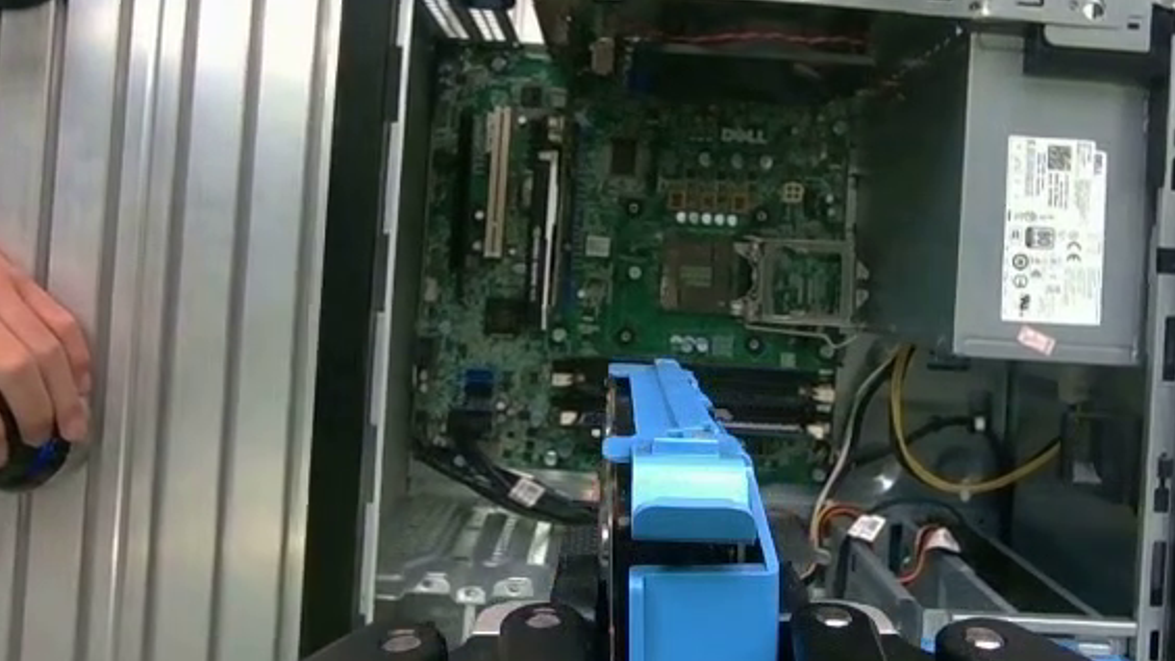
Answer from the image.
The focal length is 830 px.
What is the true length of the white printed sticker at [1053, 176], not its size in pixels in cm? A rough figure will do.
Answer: In the real world, the longest dimension of the white printed sticker at [1053, 176] is about 8 centimetres.
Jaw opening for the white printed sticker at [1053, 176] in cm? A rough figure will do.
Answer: Side to side, the width of the white printed sticker at [1053, 176] is about 4 centimetres.
